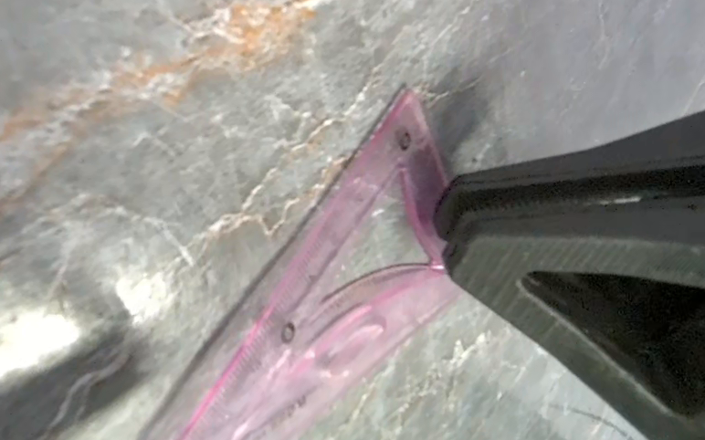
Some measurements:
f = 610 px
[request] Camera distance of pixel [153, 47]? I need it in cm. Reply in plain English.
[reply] Pixel [153, 47] sits 9.0 centimeters from the camera.
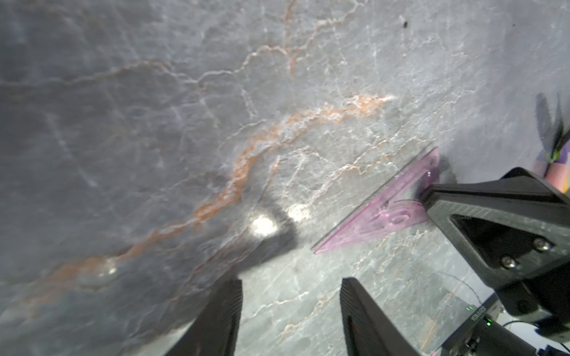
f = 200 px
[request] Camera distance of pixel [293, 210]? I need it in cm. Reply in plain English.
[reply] Pixel [293, 210] sits 10.3 centimeters from the camera.
